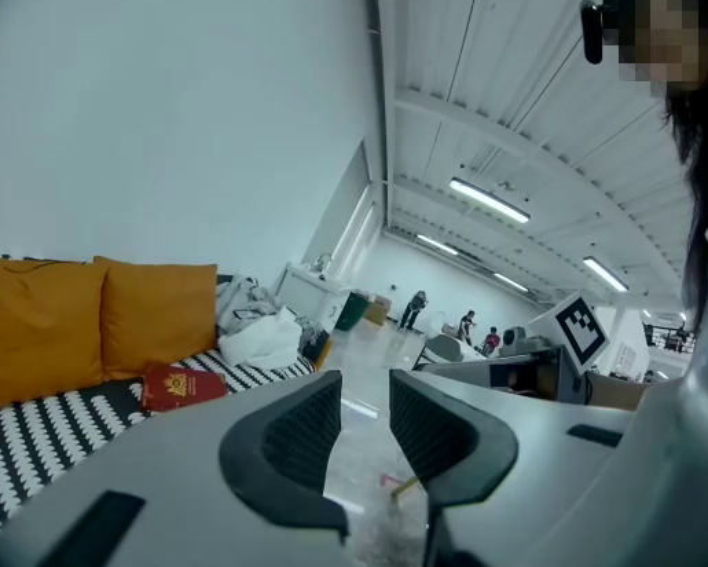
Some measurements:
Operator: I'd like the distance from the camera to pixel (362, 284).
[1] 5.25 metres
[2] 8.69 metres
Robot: 1
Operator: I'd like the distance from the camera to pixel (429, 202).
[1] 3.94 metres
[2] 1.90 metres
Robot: 1
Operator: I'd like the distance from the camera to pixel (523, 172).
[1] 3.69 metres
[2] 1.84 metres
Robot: 2
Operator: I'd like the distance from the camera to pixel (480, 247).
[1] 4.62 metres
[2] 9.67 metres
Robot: 1
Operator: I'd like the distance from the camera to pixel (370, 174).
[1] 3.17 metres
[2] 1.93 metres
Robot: 1
